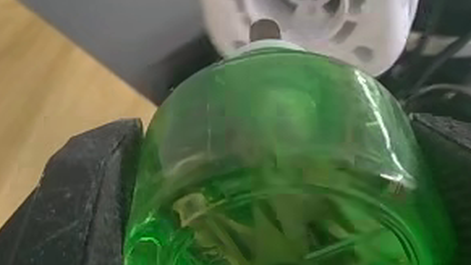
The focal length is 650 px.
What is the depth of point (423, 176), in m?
0.086
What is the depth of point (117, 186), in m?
0.086
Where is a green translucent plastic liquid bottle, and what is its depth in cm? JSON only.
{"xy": [287, 244], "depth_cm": 8.5}
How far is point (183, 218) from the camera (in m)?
0.084
